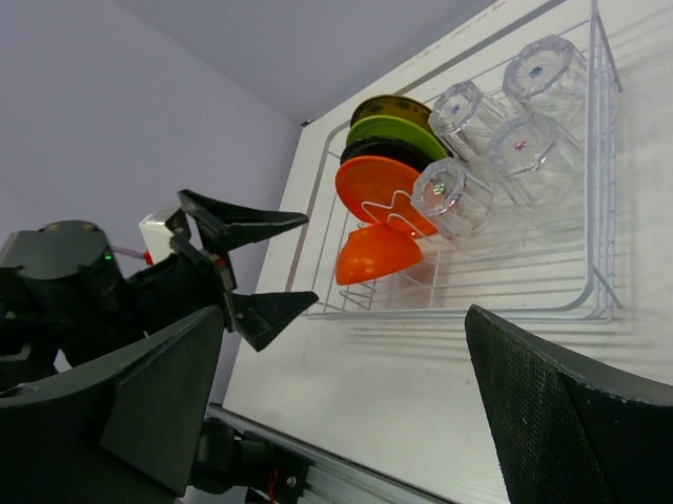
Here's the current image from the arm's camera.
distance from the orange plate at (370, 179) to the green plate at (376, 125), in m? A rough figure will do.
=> The direct distance between the orange plate at (370, 179) and the green plate at (376, 125) works out to 0.07 m.
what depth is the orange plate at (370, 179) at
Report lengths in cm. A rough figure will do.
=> The orange plate at (370, 179) is at a depth of 52 cm.
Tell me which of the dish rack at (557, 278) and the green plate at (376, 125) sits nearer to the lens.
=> The nearer to the camera, of the dish rack at (557, 278) and the green plate at (376, 125), is the dish rack.
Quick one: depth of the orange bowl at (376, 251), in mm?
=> Along the camera's viewing axis, the orange bowl at (376, 251) is 468 mm out.
